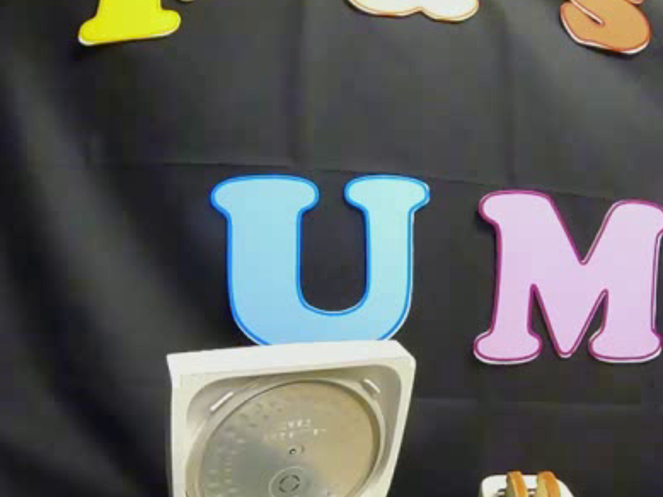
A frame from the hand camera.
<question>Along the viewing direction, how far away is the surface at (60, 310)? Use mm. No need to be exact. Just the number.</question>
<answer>778</answer>
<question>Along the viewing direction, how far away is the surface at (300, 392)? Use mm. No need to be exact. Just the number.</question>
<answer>462</answer>
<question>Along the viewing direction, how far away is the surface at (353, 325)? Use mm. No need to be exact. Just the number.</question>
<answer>811</answer>
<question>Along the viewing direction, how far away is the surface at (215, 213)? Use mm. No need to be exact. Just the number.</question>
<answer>811</answer>
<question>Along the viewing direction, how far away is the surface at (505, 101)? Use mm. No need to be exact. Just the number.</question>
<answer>848</answer>
